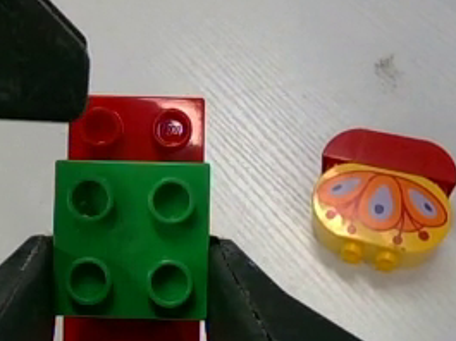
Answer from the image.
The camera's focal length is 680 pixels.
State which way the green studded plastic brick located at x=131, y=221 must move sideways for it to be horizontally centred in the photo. Right.
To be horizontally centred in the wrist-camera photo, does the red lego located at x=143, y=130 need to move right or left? Right.
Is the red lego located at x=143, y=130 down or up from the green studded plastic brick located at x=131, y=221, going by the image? Up.
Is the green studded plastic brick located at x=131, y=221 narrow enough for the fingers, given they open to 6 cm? Yes.
